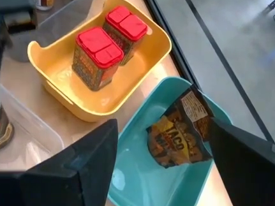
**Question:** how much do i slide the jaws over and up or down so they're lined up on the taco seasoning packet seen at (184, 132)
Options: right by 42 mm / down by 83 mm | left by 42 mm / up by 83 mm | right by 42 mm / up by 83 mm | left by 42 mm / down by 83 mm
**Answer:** right by 42 mm / down by 83 mm

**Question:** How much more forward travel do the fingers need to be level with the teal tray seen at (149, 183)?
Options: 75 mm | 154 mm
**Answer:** 154 mm

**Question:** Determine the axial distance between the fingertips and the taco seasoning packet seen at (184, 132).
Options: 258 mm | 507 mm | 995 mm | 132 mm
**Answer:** 132 mm

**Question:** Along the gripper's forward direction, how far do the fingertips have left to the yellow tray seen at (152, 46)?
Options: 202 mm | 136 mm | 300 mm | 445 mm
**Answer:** 300 mm

